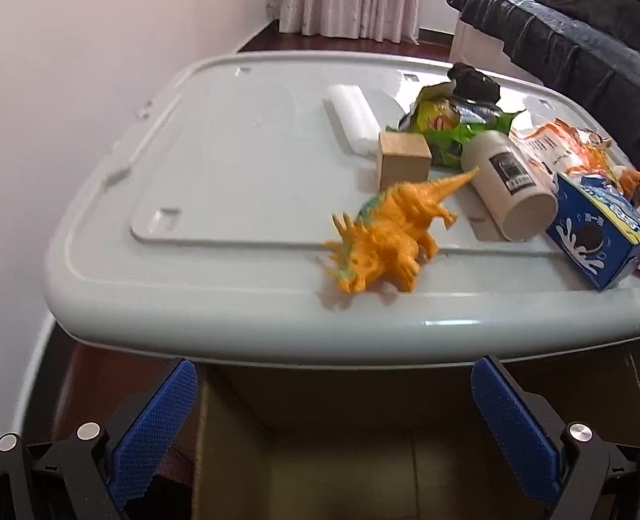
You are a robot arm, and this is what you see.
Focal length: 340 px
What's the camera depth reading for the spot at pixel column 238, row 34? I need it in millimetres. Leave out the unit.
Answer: 1184
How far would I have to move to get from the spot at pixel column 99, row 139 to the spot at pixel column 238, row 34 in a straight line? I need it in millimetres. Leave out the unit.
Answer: 978
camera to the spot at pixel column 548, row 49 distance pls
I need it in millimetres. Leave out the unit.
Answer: 491
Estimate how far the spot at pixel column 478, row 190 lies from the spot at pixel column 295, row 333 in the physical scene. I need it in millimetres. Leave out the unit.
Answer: 172
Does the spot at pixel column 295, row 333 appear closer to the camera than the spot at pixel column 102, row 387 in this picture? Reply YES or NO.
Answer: YES
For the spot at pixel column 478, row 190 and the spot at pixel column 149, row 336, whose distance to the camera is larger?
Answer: spot at pixel column 478, row 190
